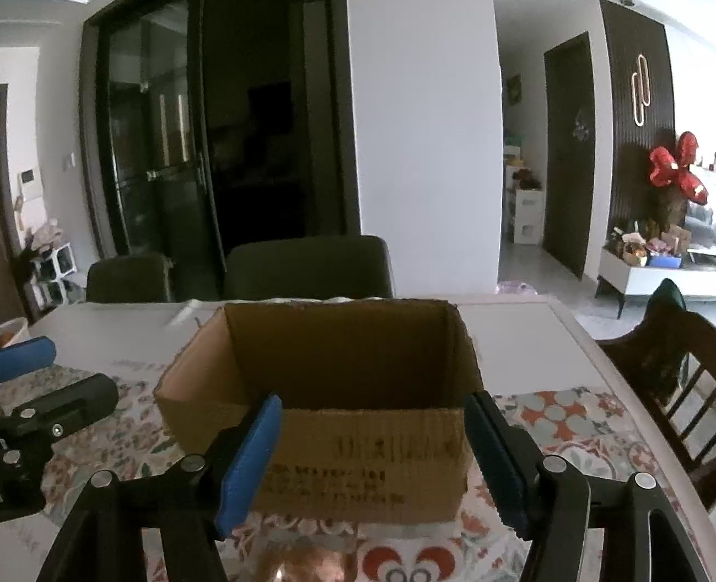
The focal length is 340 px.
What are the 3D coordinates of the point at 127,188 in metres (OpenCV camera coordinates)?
(-1.310, -0.585, 1.538)

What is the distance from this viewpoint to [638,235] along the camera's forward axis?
166.6 centimetres

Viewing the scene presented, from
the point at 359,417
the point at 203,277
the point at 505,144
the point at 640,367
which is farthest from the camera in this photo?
the point at 505,144

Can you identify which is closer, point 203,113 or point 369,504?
point 369,504

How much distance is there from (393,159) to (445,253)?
17.72 inches

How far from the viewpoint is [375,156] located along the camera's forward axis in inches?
50.09

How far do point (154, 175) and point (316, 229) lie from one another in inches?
37.48

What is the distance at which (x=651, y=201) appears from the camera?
1764 millimetres

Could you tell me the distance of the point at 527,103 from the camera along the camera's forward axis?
9.963 feet

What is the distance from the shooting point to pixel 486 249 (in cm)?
138.6

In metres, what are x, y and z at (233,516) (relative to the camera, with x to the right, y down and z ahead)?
(-0.031, 0.054, 0.065)

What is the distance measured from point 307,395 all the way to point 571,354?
388 mm

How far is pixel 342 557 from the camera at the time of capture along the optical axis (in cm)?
21.2

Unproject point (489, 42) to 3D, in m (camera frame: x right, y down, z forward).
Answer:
(0.511, -1.005, 1.021)

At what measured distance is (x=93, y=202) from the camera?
57.39 inches

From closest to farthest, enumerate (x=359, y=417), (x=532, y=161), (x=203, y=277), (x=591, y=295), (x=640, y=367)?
(x=359, y=417) → (x=640, y=367) → (x=203, y=277) → (x=591, y=295) → (x=532, y=161)

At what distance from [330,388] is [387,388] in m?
0.061

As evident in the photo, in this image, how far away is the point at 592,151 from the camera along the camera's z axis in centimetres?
205.7

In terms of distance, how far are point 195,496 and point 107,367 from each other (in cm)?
61.9

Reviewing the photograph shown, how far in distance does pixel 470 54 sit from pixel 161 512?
1.490 metres

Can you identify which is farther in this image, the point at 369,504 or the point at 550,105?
the point at 550,105

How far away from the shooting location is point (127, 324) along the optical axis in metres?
0.654
